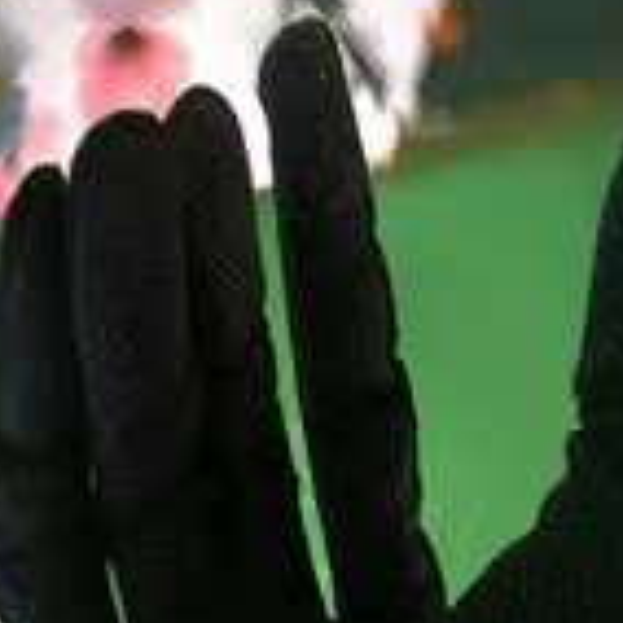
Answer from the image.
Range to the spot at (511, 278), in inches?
Estimated at 22 inches.
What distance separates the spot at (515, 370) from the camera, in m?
It's 0.57 metres away.
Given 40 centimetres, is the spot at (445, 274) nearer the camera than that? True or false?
False
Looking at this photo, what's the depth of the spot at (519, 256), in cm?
Depth: 57 centimetres.
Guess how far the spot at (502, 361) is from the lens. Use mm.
Estimated at 573 millimetres.
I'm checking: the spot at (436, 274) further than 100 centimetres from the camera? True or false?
False
